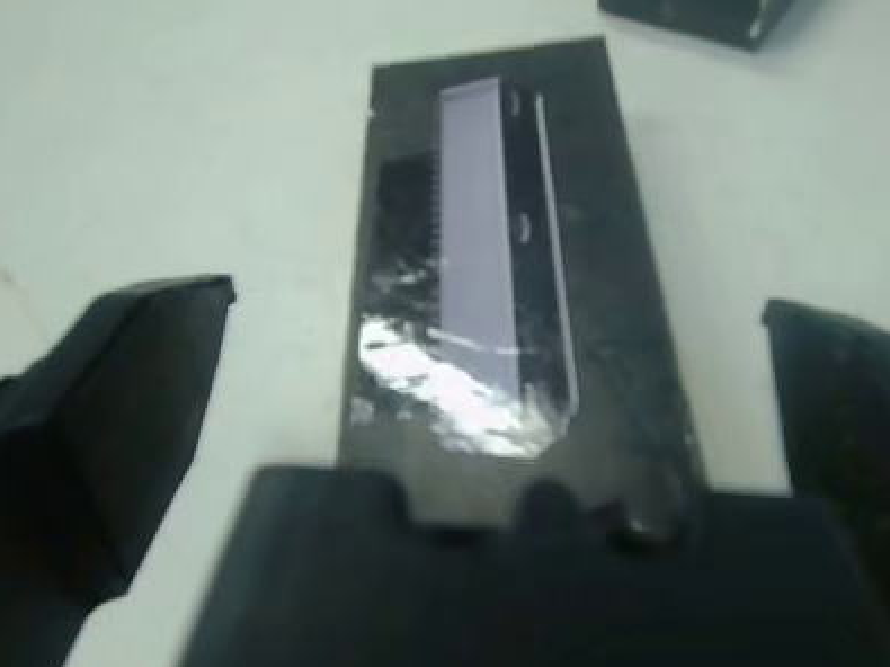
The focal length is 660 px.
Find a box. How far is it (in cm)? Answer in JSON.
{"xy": [512, 140], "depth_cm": 13.0}
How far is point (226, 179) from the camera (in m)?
0.169
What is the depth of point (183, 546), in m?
0.117
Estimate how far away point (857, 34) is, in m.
0.172
